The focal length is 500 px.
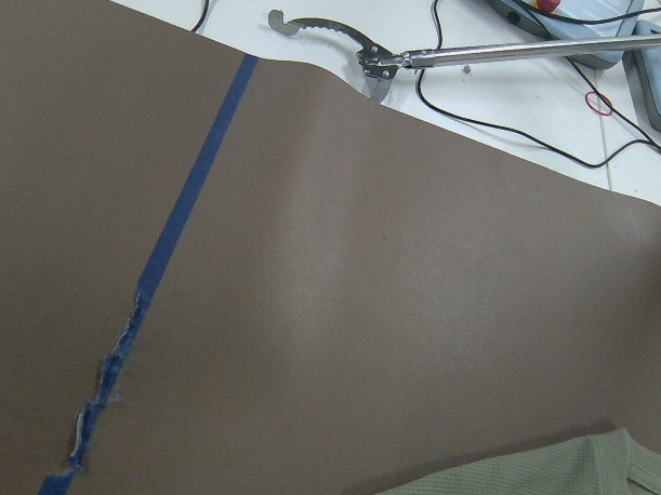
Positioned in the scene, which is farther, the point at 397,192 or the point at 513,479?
the point at 397,192

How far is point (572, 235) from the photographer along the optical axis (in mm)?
368

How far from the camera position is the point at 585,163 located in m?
0.59

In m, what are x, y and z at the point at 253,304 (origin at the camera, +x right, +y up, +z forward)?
(-0.041, -0.031, 0.270)

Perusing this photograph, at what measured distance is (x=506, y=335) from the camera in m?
0.31

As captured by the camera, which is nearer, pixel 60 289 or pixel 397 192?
pixel 60 289

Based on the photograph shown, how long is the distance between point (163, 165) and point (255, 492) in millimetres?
185

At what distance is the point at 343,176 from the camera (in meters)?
0.33

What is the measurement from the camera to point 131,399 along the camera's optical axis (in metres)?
0.23

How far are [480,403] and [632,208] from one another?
0.765 feet

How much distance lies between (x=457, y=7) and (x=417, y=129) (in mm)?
386

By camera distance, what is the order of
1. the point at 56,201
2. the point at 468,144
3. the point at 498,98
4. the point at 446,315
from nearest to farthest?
the point at 56,201, the point at 446,315, the point at 468,144, the point at 498,98

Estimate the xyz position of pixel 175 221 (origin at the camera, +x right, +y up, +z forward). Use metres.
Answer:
(-0.086, 0.015, 0.282)

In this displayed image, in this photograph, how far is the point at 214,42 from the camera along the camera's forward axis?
36.0 cm

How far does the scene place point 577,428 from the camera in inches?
11.37

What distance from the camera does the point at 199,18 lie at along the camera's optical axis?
0.52 metres

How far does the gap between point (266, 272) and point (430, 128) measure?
0.18 m

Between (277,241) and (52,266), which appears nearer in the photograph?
(52,266)

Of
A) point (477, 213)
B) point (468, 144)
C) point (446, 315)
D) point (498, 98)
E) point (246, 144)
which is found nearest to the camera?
point (446, 315)

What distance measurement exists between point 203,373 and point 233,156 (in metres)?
0.14

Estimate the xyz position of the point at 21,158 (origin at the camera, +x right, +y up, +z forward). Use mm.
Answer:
(-168, 48, 274)

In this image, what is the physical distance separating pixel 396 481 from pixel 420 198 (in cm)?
18.0

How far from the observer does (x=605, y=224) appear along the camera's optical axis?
38.3cm
